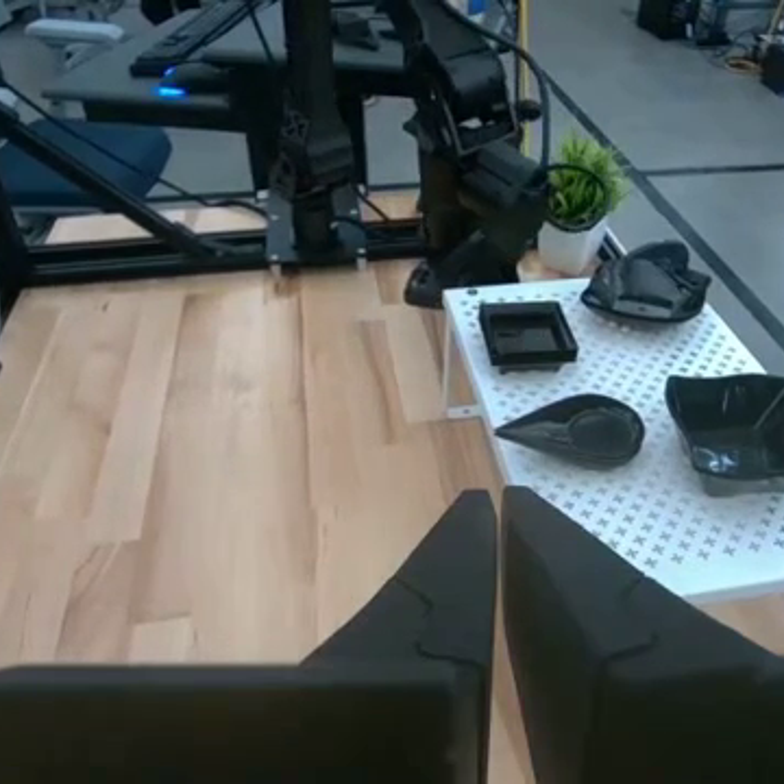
Query: How far forward, along the gripper's axis, is the white perforated stand at (x=750, y=545) from the tips of the jaws? Round it.
Result: That'd be 0.25 meters.
Query: Where does the white perforated stand at (x=750, y=545) sit, left or right, with respect to the gripper?
Result: For the white perforated stand at (x=750, y=545), it's right.
Query: Up or down relative to the camera picture to get the arm pointing at the white perforated stand at (x=750, y=545)?
Result: Move down in the image.
